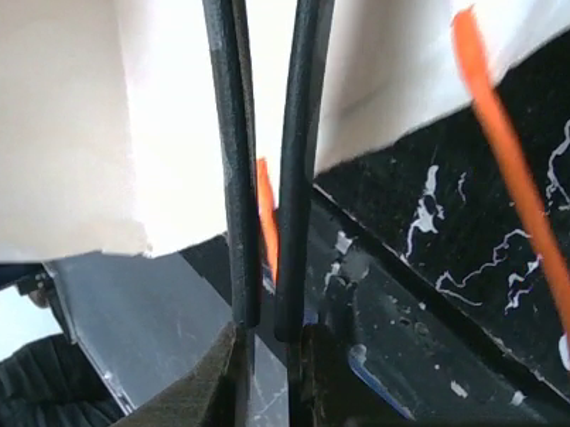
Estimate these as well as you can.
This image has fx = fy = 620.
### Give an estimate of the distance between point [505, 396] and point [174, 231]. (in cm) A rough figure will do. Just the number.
13

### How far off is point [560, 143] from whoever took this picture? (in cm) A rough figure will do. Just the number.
16

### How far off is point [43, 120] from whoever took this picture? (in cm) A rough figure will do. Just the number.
18

